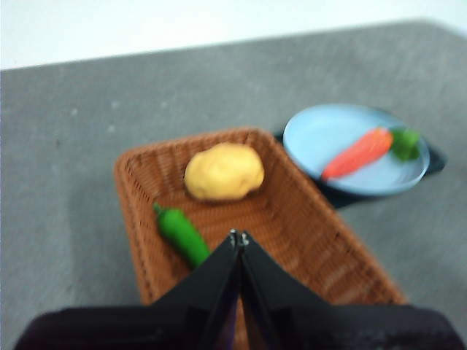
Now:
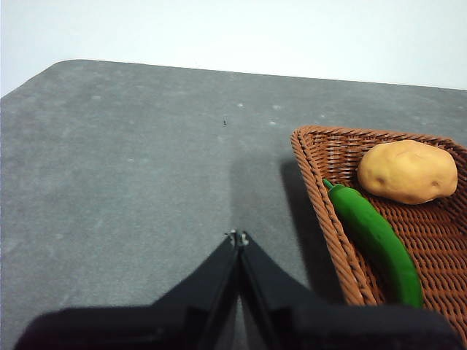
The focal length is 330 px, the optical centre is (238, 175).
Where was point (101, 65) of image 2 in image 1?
out of view
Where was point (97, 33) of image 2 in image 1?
out of view
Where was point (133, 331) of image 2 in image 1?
on the gripper
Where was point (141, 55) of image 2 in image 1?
out of view
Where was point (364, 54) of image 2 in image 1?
[196, 17]
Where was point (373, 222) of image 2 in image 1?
[192, 243]
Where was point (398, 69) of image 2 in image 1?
[233, 26]
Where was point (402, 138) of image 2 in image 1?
[219, 138]
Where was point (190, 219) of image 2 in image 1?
[30, 283]
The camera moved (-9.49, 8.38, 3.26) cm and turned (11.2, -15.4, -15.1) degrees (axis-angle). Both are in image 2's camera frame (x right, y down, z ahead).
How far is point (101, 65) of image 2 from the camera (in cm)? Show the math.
Match in image 1: out of view, so can't triangulate
Estimated depth ~ 68.2 cm
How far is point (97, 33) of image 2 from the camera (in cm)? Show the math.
Match in image 1: out of view, so can't triangulate
Estimated depth ~ 67.8 cm
